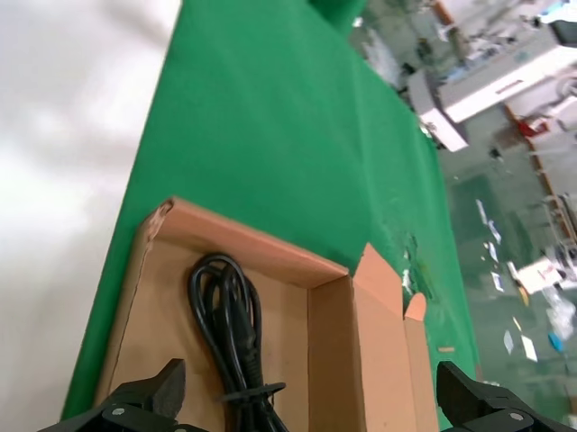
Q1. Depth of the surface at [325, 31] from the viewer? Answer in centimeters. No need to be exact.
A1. 58 cm

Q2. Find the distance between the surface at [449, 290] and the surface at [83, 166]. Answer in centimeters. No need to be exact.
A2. 54 cm

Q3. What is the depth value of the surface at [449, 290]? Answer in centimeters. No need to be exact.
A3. 57 cm

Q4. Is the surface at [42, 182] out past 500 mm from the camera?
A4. no

